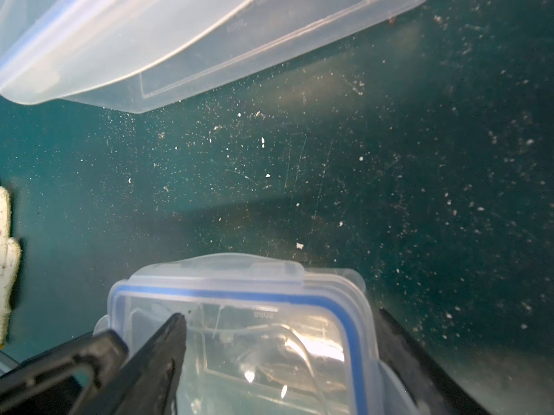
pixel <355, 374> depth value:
8.0 cm.
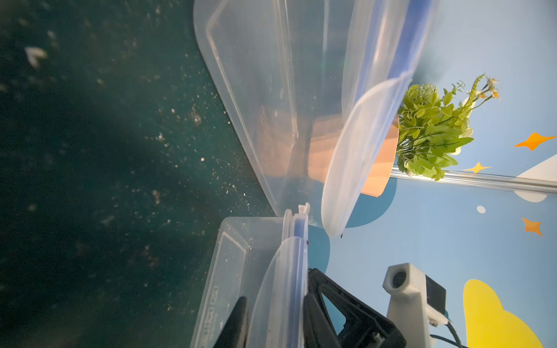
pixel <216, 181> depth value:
11.3 cm.
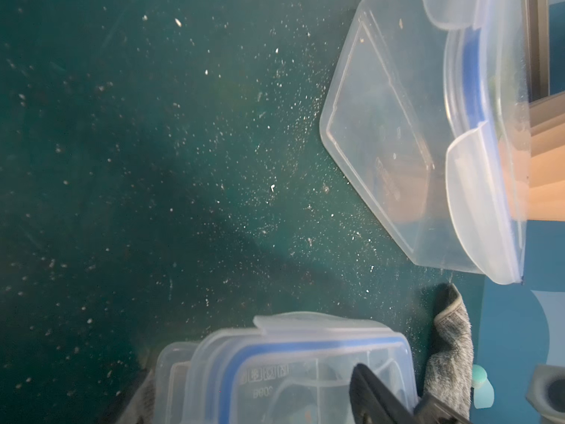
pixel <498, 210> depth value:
17.0 cm.
